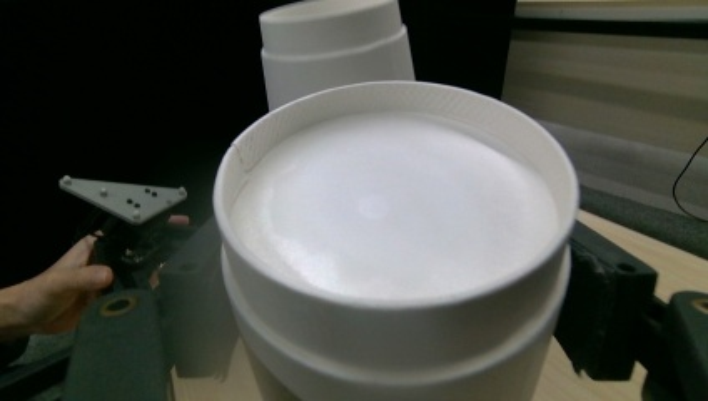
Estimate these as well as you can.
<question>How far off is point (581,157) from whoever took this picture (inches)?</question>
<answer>~66.8 in</answer>
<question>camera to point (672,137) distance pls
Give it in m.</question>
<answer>~1.308 m</answer>
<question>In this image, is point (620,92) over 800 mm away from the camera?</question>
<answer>Yes</answer>
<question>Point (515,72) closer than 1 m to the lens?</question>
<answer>No</answer>
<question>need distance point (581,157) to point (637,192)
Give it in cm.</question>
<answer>~27.3 cm</answer>
